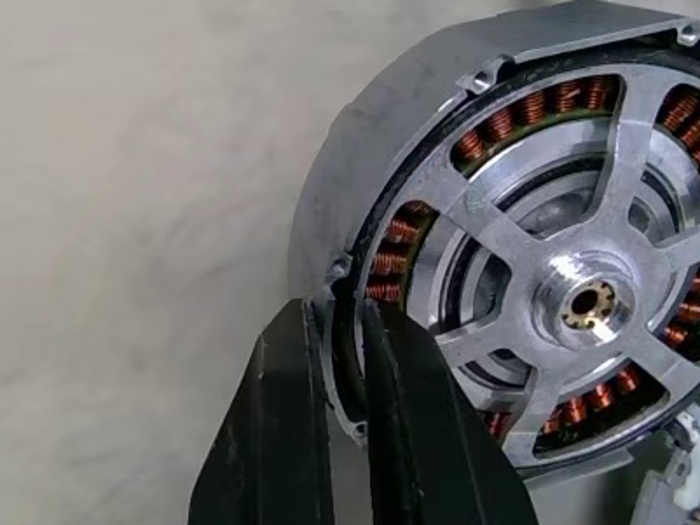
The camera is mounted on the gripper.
- camera depth of point (678, 353): 12.1 centimeters
- the spoked rotor at pixel (589, 302) camera distance: 10.7 centimeters
- range to the motor housing at pixel (369, 173): 9.2 centimeters
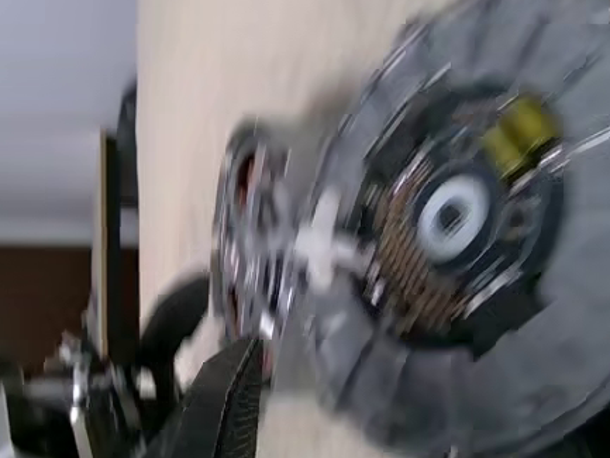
- camera depth of the lid at pixel (528, 216): 8.3 centimeters
- point (493, 410) camera distance: 7.2 centimeters
- range to point (558, 276): 7.9 centimeters
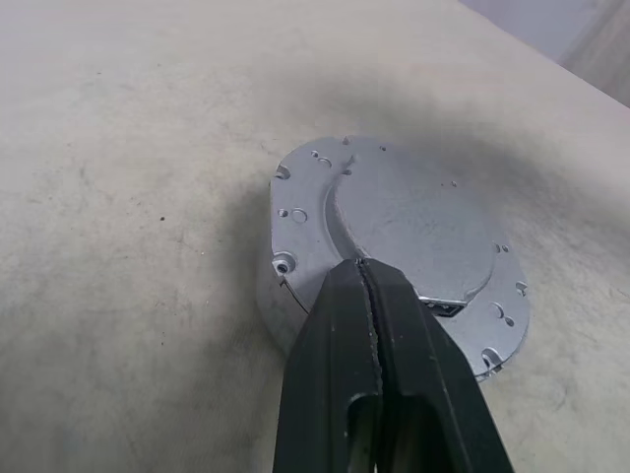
- camera depth of the lid at pixel (412, 221): 12.1 centimeters
- point (58, 215) camera distance: 12.6 centimeters
- range to point (212, 292): 12.6 centimeters
